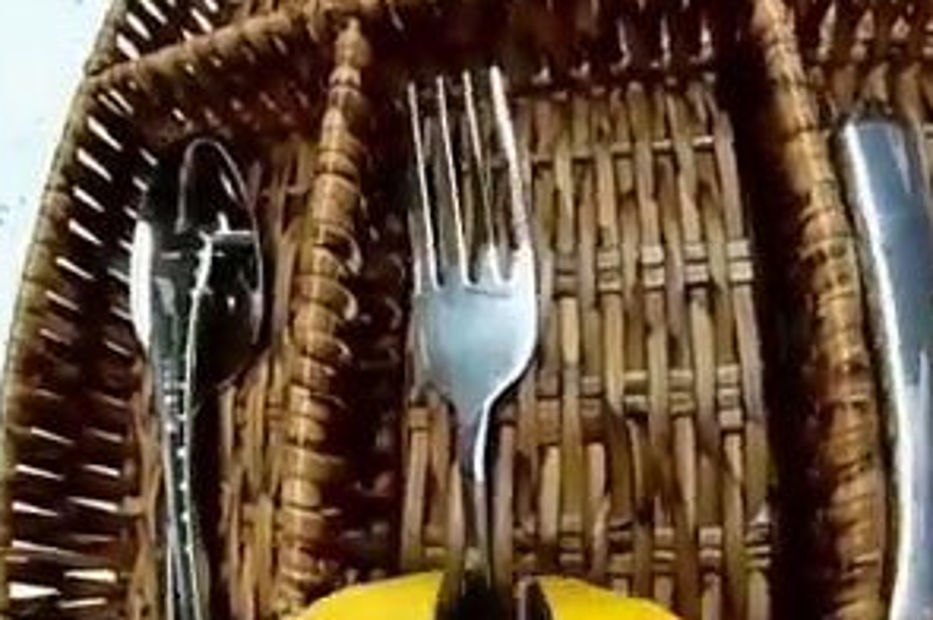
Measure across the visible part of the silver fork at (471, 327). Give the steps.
Real size ≈ 2.6 cm
Edges: (412, 329), (535, 326)
Apparent size = √((535 - 412)² + (329 - 326)²) = 123 px
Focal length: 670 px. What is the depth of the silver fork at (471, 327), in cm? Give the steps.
Depth = focal length × real size / apparent size = 670 × 2.6 / 123 = 14.2 cm
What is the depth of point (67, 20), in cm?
26.7
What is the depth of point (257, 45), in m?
0.140
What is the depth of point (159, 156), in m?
0.163
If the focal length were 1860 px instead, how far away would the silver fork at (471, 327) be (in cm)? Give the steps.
Depth = focal length × real size / apparent size = 1860 × 2.6 / 123 = 39.3 cm
